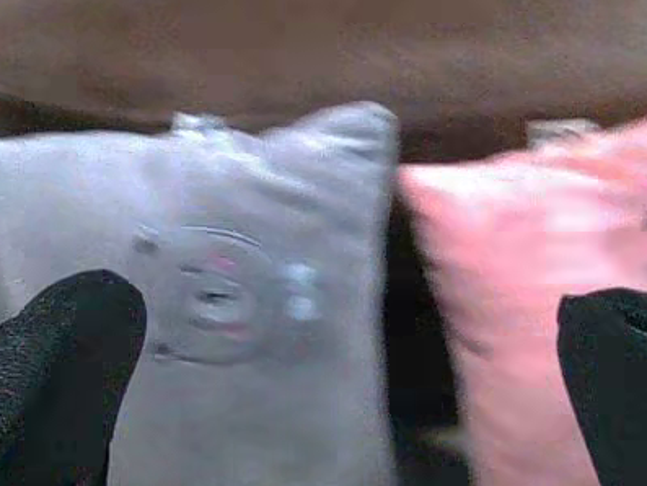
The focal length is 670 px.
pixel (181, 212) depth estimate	33.9 cm
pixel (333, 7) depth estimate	41.6 cm
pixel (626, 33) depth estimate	38.7 cm
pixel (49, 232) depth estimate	37.0 cm
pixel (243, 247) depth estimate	33.4 cm
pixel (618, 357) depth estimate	8.7 cm
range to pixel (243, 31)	42.1 cm
